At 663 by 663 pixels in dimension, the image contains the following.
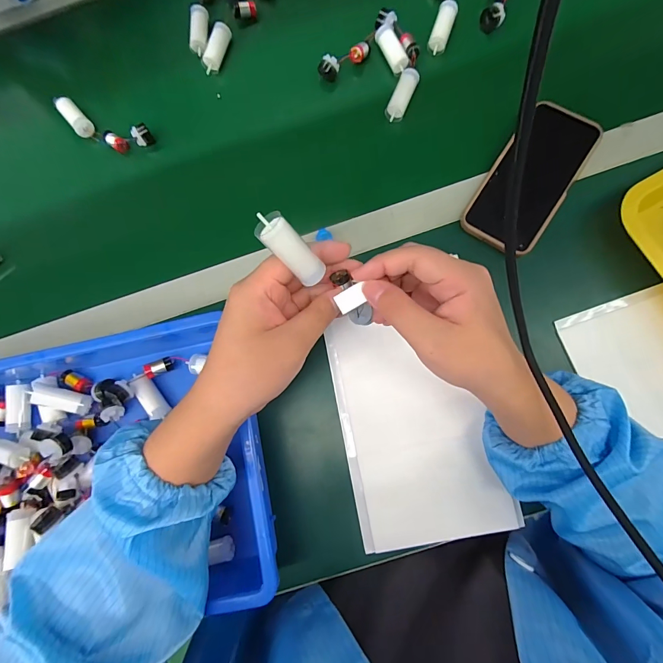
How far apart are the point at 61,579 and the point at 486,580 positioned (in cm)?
30.5

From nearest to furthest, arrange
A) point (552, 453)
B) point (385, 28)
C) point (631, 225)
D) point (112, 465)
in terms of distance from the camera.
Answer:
1. point (112, 465)
2. point (552, 453)
3. point (631, 225)
4. point (385, 28)

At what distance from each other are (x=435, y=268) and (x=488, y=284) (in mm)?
37

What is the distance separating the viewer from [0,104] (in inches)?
21.35

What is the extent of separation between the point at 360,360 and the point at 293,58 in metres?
0.38

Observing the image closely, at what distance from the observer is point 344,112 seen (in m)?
0.43

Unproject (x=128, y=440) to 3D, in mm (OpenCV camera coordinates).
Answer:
(-144, 77, 252)

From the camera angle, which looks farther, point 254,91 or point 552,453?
point 254,91

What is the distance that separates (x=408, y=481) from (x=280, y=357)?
7.94 inches

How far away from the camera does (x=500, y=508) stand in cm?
33.1

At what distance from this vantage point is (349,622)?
0.27 meters

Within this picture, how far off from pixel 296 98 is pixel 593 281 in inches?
15.44

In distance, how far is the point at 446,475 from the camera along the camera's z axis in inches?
13.56

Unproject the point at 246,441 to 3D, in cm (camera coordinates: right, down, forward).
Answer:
(-7.1, 9.3, 29.9)

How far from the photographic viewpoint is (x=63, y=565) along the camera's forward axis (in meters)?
0.22

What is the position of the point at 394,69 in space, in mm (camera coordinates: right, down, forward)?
(73, -304, 410)

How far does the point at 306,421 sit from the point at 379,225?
0.729 ft

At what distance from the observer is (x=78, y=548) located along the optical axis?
0.726 ft

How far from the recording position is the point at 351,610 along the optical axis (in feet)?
0.92

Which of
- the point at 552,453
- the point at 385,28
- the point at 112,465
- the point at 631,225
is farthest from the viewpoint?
the point at 385,28

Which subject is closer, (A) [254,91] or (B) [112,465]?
(B) [112,465]

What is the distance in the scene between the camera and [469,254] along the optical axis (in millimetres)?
371

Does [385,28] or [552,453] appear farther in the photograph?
[385,28]
